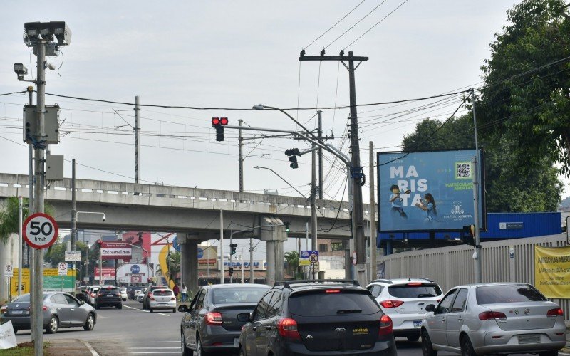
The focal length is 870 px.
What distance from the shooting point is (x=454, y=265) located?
3559cm

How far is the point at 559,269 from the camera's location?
24781 millimetres

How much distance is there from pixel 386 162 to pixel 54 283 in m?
33.0

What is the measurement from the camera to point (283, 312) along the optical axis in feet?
38.2

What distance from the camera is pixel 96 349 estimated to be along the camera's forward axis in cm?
2252

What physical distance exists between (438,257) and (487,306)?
2255 centimetres

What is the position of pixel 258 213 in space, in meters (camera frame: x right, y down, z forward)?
(-1.95, 2.70, 65.44)

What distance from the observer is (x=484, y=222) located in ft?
138

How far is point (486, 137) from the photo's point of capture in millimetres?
35531

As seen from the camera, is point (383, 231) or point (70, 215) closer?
point (383, 231)

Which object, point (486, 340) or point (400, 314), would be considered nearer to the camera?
point (486, 340)

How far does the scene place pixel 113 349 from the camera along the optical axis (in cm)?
2261

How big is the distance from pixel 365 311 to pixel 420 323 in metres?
9.68

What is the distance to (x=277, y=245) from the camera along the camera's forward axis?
66812 millimetres

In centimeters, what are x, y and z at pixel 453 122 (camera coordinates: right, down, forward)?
(1451, -476, 7512)

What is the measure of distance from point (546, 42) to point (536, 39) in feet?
1.19

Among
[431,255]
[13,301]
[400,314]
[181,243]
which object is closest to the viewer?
[400,314]

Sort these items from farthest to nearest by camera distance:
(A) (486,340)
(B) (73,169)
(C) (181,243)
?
(C) (181,243), (B) (73,169), (A) (486,340)

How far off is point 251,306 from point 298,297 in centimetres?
547

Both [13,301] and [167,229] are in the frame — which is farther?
[167,229]

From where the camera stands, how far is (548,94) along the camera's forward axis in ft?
101

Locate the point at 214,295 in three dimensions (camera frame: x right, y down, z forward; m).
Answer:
(-1.43, 2.40, 17.72)

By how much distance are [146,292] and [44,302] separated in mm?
31188
